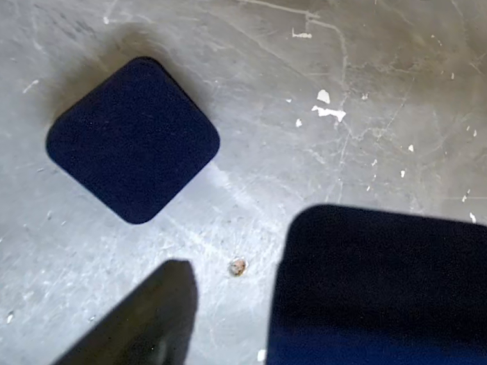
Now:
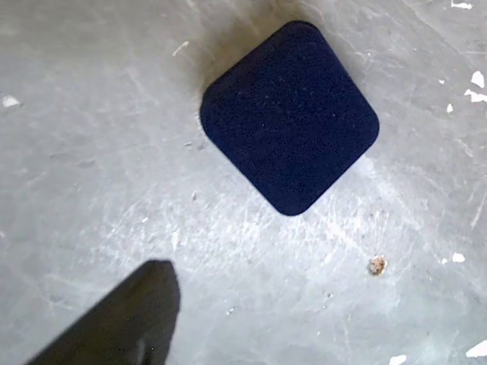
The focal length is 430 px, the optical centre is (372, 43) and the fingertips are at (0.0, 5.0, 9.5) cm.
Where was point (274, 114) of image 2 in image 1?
[114, 136]
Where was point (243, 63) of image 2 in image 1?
[88, 95]
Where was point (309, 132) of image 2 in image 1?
[149, 150]
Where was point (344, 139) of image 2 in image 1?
[184, 153]
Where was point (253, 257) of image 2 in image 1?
[112, 268]
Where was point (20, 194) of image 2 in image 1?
out of view
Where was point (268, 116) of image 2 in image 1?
[109, 138]
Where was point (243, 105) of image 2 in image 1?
[83, 130]
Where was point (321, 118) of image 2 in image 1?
[160, 137]
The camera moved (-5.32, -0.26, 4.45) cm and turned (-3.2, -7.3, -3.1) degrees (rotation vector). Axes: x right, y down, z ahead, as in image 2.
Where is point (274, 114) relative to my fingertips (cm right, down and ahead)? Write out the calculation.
Match in image 1: (114, 136)
Lens distortion: small
Without the rotation = (114, 136) rotated by (3.2, 7.3, 3.1) degrees = (182, 94)
Parallax in x = 182 − 274 = -92 px
Pixels from centre = 182 − 372 = -190 px
Depth = (focal length × move right − pixels from centre × move ahead) ÷ parallax = (430 × (-5.32) − (-190) × 4.45) ÷ (-92) = (-2287.6 − (-845.5)) ÷ (-92) = -1442.1 ÷ (-92) = 15.7 cm
Right of the camera ≈ -3.6 cm
Down from the camera ≈ 2.4 cm
Offset = (right, down, depth) − fingertips = (-3.6, 2.4, 15.7) − (0.0, 5.0, 9.5) = (-3.6, -2.6, 6.2) cm
Would the fingertips close on that exact spot? no
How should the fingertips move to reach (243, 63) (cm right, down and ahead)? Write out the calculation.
Match in image 1: (88, 95)
Lens distortion: small
Without the rotation = (88, 95) rotated by (3.2, 7.3, 3.1) degrees = (160, 55)
Parallax in x = 160 − 243 = -83 px
Pixels from centre = 160 − 372 = -212 px
Depth = (focal length × move right − pixels from centre × move ahead) ÷ parallax = (430 × (-5.32) − (-212) × 4.45) ÷ (-83) = (-2287.6 − (-943.4)) ÷ (-83) = -1344.2 ÷ (-83) = 16.2 cm
Right of the camera = (x − centre x) × depth ÷ focal length = (243 − 372) × 16.2 ÷ 430 = -4.9 cm
Down from the camera = (y − centre y) × depth ÷ focal length = (63 − 43) × 16.2 ÷ 430 = 0.8 cm
Offset = (right, down, depth) − fingertips = (-4.9, 0.8, 16.2) − (0.0, 5.0, 9.5) = (-4.9, -4.2, 6.7) cm
Would the fingertips close on that exact spot? no
